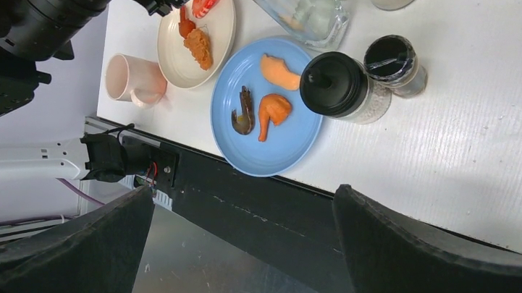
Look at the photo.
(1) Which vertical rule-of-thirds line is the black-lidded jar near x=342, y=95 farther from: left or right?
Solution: left
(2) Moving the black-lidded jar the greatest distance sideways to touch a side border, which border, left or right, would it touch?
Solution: left
